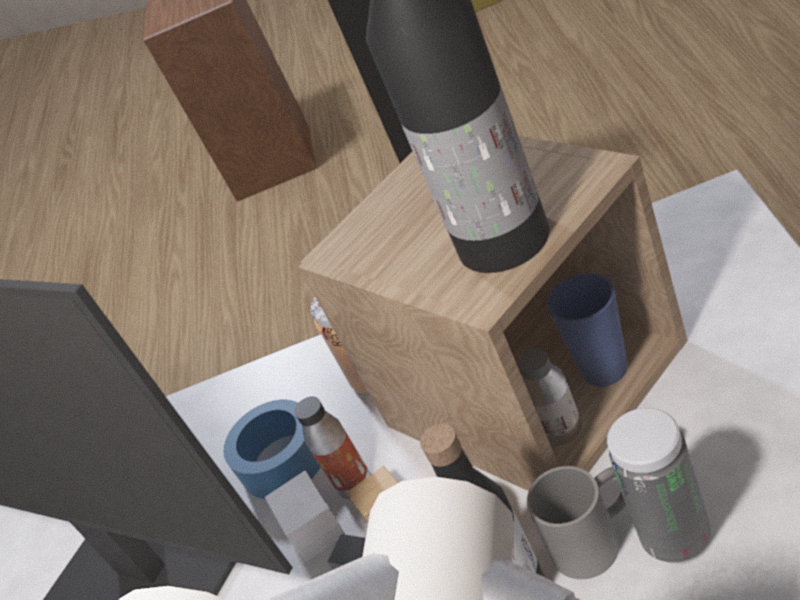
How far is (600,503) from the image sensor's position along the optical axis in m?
0.94

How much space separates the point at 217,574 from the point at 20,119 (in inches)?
139.45

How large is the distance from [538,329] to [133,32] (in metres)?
3.72

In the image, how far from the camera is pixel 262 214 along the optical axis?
305.9 cm

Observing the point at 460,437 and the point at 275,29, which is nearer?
the point at 460,437

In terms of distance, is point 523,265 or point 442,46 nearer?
point 442,46

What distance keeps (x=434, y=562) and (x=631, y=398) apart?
1.926 ft

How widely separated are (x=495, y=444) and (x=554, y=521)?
0.309 ft

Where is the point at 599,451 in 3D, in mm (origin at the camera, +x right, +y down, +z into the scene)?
(202, 153, 1067)

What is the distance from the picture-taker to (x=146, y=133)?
12.246 ft

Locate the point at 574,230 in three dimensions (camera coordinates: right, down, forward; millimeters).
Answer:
(156, -62, 944)

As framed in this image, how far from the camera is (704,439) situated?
104.2 centimetres

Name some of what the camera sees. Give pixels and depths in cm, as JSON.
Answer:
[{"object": "mug", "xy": [583, 536], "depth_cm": 93.5}, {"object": "cup", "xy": [593, 332], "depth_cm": 105.6}]

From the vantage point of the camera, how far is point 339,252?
104.9 centimetres

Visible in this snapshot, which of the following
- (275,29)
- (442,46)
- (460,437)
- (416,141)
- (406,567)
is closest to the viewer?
(406,567)

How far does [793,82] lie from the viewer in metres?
2.62

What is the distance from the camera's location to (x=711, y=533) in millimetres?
964

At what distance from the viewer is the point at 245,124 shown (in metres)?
3.01
